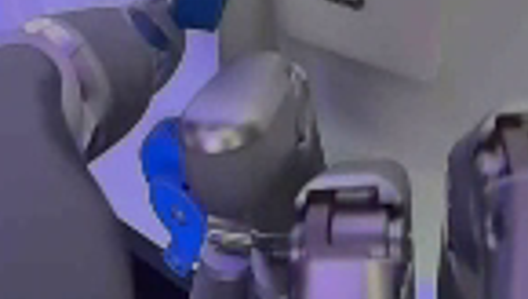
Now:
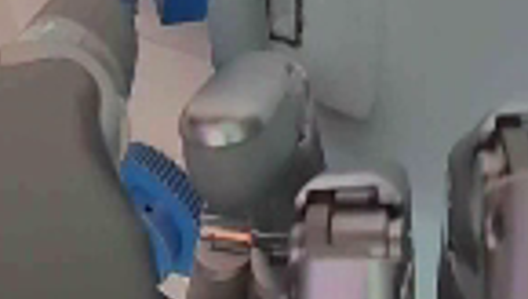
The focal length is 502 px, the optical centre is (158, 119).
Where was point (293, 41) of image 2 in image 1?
[354, 3]
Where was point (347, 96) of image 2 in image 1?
[414, 60]
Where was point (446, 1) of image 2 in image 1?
out of view
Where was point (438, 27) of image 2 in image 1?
out of view
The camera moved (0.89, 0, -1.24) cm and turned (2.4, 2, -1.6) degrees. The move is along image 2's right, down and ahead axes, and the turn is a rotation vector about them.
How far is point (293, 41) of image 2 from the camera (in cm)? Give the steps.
Match in image 1: (354, 3)
Lens distortion: too large to triangulate
Depth by eye: about 13.4 cm
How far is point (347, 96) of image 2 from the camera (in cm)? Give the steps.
Match in image 1: (414, 60)
Lens distortion: too large to triangulate
Depth by eye: about 13.2 cm
